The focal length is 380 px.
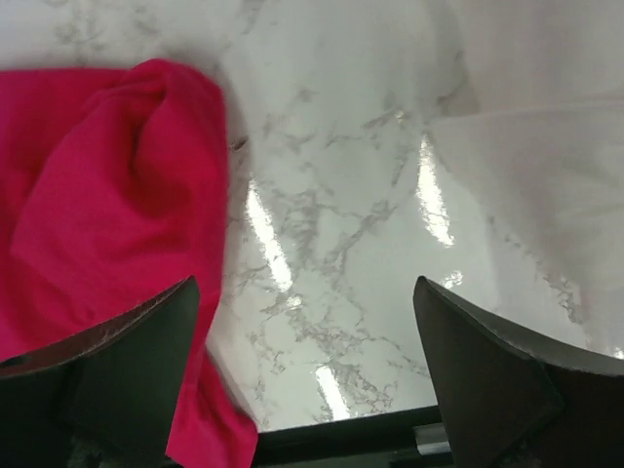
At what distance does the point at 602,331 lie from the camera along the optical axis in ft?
0.81

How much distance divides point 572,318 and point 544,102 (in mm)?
140

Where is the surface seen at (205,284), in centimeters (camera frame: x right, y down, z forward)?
(-6.6, 3.1, 24.1)

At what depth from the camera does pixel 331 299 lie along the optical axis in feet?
0.87

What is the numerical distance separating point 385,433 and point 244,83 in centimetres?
28.4

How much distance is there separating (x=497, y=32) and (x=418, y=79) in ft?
0.14

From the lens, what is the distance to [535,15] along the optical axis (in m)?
0.19

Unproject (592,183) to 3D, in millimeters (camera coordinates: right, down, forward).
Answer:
(88, -16, 118)

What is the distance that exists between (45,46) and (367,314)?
26.5 cm

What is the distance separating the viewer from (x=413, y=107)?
0.21 m

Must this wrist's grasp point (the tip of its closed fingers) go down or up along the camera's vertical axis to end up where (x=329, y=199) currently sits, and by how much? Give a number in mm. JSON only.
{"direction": "up", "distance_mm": 43}

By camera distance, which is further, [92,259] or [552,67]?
[92,259]

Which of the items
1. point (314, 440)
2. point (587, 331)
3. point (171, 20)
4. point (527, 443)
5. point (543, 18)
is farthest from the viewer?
point (314, 440)

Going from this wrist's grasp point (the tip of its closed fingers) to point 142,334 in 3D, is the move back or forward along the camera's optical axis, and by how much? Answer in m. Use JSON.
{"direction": "back", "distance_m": 0.049}

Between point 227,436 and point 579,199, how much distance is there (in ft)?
0.96

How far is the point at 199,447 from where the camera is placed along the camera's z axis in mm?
311

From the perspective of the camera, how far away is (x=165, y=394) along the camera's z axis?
11.5 centimetres

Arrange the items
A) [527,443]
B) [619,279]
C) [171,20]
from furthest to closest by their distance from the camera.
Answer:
[171,20] > [619,279] > [527,443]

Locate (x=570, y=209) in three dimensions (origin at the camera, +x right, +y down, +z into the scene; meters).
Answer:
(0.087, -0.009, 0.125)

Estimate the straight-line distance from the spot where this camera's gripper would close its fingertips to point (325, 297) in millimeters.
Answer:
120

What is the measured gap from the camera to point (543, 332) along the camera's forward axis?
0.830 ft

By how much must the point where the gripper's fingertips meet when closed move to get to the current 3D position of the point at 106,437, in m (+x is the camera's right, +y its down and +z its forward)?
(-0.042, 0.023, -0.067)

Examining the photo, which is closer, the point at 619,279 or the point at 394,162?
the point at 619,279

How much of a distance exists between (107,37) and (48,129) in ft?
0.21

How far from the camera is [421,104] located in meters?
0.21

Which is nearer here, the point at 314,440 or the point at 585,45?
the point at 585,45

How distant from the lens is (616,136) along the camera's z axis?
4.30 inches
